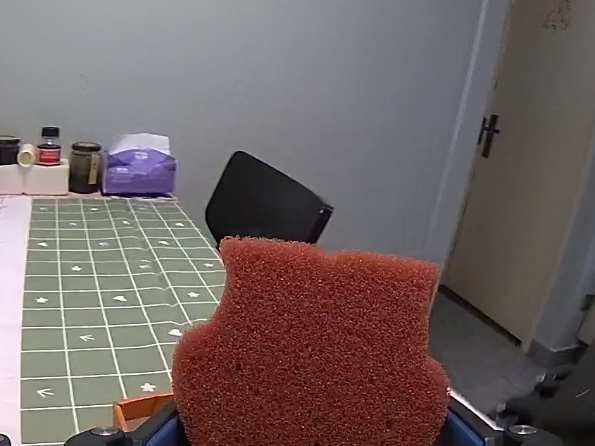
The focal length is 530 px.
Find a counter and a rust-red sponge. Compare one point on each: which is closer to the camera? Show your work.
Counter: at (104, 291), depth ≈ 59.2 cm
Rust-red sponge: at (308, 396), depth ≈ 10.8 cm
Compare the depths: 10.8 < 59.2
Closer: rust-red sponge
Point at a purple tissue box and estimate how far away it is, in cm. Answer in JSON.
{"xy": [142, 163], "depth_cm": 102.6}
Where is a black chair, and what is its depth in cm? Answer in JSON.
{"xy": [270, 205], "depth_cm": 87.1}
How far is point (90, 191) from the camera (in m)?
0.976
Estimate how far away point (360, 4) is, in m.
1.171
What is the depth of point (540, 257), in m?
2.442
